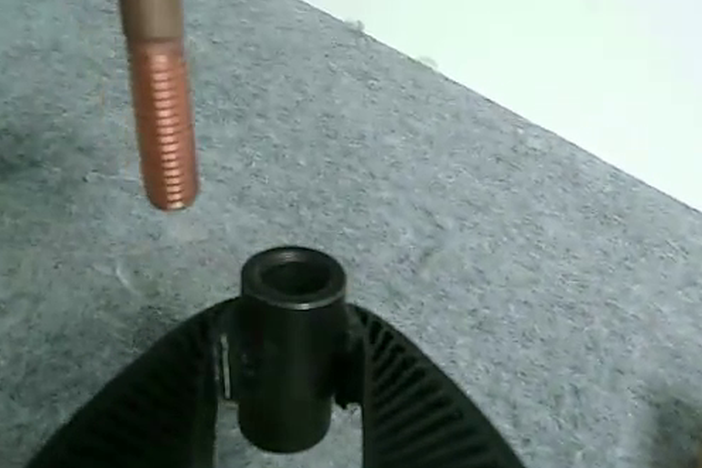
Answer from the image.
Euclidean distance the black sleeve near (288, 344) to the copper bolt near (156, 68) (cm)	5
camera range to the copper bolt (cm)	10
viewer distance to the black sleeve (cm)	11
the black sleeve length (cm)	4
